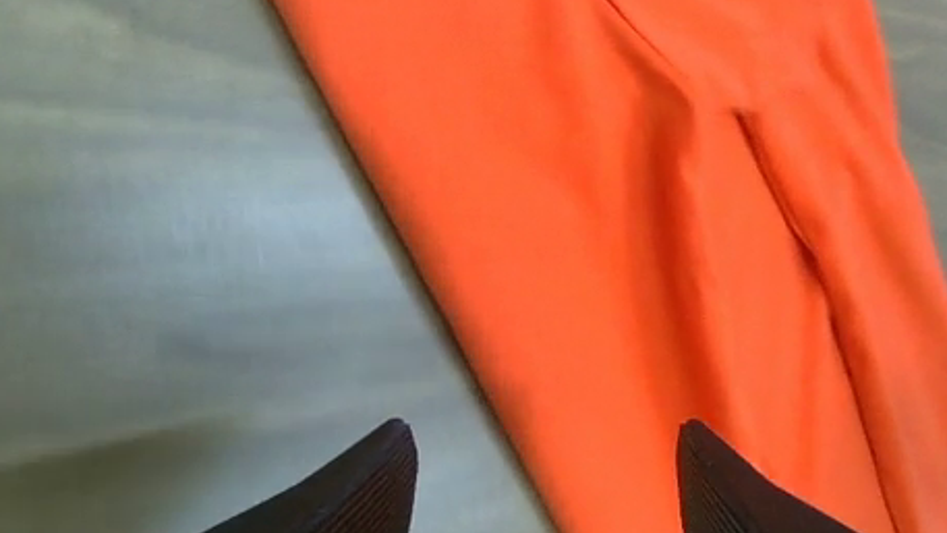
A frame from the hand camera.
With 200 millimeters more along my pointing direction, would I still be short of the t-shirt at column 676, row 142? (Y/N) N
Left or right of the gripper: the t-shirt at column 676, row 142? right
